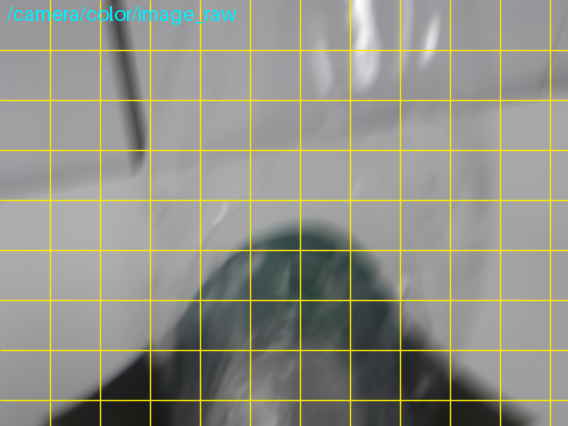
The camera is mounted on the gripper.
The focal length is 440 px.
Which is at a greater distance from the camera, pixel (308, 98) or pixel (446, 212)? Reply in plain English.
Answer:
Between pixel (308, 98) and pixel (446, 212), the more distant from the lens is pixel (308, 98).
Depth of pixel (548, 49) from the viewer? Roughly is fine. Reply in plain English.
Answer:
In camera coordinates, pixel (548, 49) has a depth of 417 mm.
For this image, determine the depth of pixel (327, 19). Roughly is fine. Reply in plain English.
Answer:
Pixel (327, 19) is at a depth of 302 mm.
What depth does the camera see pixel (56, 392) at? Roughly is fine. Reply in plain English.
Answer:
Pixel (56, 392) has a depth from the camera of 155 mm.
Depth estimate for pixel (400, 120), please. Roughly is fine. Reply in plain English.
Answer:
The distance between the lens and pixel (400, 120) is 366 mm.
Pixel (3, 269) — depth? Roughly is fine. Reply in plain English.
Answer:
From the viewpoint of this photo, pixel (3, 269) is 205 mm away.
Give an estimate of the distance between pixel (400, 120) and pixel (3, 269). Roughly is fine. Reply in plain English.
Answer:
A straight line from pixel (400, 120) to pixel (3, 269) would be 296 mm long.
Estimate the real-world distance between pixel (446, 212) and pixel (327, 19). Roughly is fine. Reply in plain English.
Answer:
The direct distance between pixel (446, 212) and pixel (327, 19) works out to 153 mm.
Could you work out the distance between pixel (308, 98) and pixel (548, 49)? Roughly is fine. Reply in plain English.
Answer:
In the real scene, pixel (308, 98) and pixel (548, 49) are separated by 257 mm, point to point.
